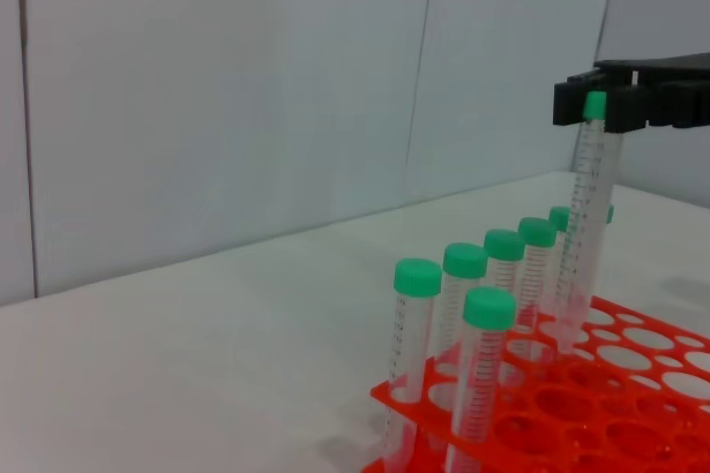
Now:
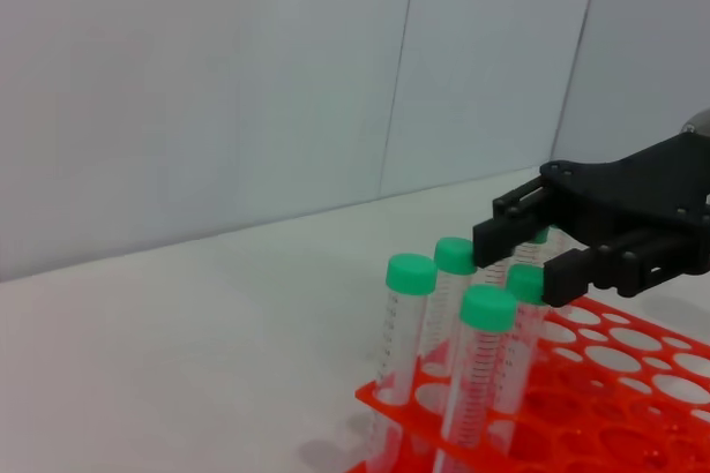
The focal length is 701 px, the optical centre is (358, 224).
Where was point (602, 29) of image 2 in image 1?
[624, 30]
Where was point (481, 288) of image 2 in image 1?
[487, 290]
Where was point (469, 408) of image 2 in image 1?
[476, 405]
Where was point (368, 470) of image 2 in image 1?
[386, 465]
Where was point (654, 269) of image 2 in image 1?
moved
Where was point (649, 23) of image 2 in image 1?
[671, 23]
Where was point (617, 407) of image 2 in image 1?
[624, 403]
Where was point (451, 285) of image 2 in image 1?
[461, 288]
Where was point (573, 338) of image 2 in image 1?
[585, 338]
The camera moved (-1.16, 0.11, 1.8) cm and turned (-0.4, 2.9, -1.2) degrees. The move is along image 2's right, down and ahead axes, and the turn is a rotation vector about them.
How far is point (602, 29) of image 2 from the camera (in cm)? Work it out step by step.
Same point in image 1: (624, 30)
Lens distortion: small
Corrected for the turn = (624, 30) rotated by (0.4, -2.9, 1.2) degrees = (589, 33)
Shift in x = 589 - 602 = -13 px
Pixels from centre = 589 - 358 = 231 px
Depth = (focal length * move right - pixels from centre * move ahead) / shift = (701 * (-1.16) - 231 * 1.8) / (-13) = (-813.16 - 415.8) / (-13) = -1228.96 / (-13) = 94.5 cm
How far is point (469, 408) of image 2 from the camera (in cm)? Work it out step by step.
Same point in image 1: (476, 405)
Lens distortion: small
Corrected for the turn = (476, 405) rotated by (0.4, -2.9, 1.2) degrees = (436, 401)
Shift in x = 436 - 469 = -33 px
Pixels from centre = 436 - 358 = 78 px
Depth = (focal length * move right - pixels from centre * move ahead) / shift = (701 * (-1.16) - 78 * 1.8) / (-33) = (-813.16 - 140.4) / (-33) = -953.56 / (-33) = 28.9 cm
